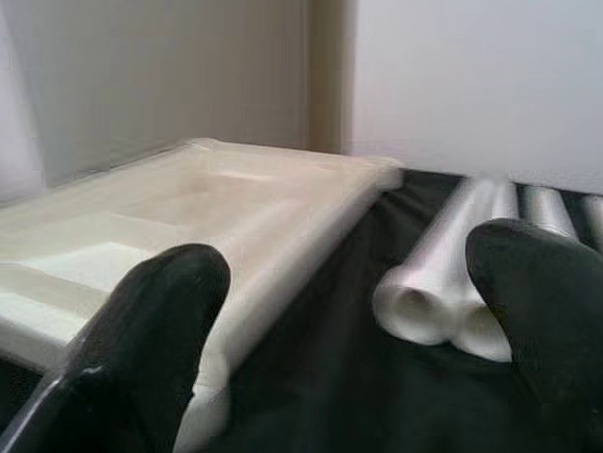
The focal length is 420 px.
more distant: the point at (549, 197) or the point at (525, 255): The point at (549, 197).
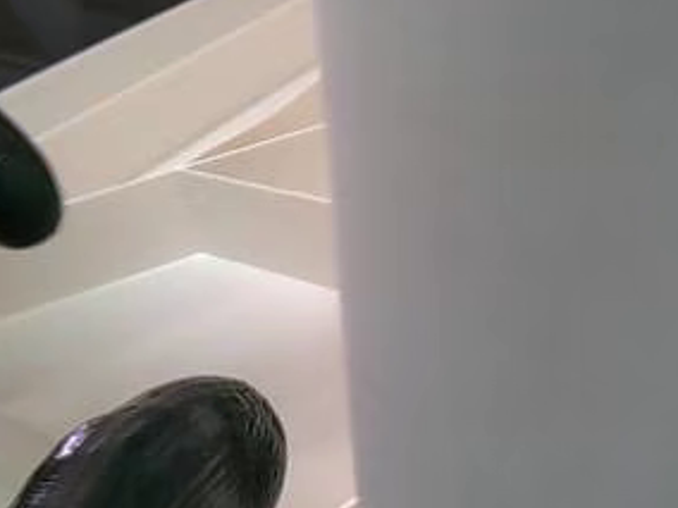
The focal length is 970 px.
more distant: the point at (34, 504) or the point at (177, 323): The point at (177, 323).
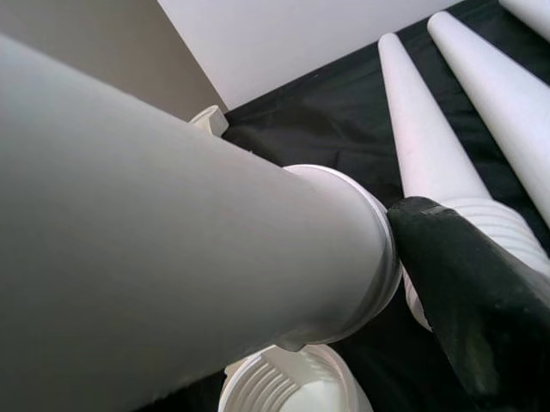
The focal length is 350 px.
more distant: the point at (131, 311) or the point at (424, 245): The point at (424, 245).
